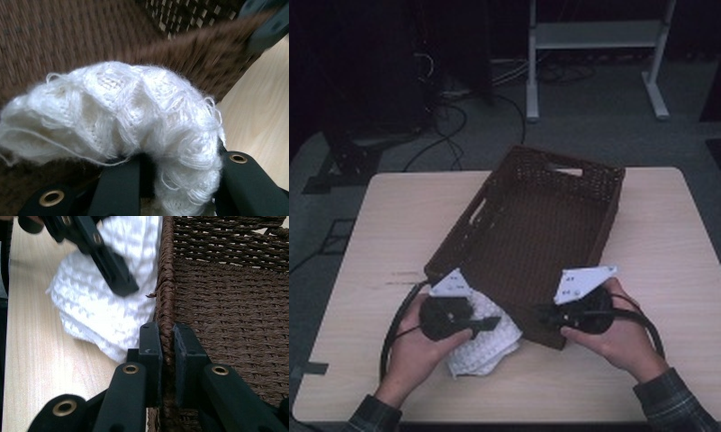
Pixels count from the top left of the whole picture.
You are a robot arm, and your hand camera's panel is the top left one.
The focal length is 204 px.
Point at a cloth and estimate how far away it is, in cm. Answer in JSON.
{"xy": [129, 111], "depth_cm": 6.0}
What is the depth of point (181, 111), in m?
0.06
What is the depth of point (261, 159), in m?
0.20
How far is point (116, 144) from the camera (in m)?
0.07
